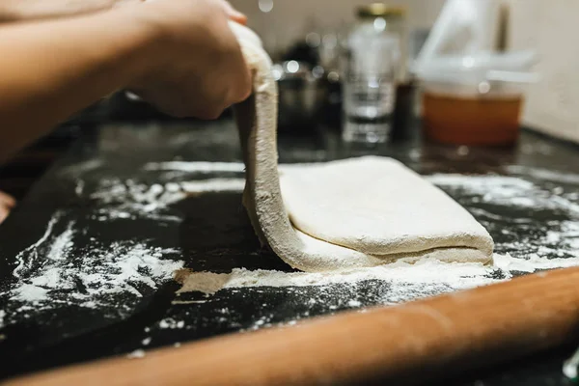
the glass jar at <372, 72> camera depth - 105.9 cm
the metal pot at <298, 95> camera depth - 116.4 cm
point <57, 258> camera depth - 69.5 cm
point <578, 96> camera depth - 103.1 cm
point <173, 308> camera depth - 62.9 cm
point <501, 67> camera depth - 102.3 cm
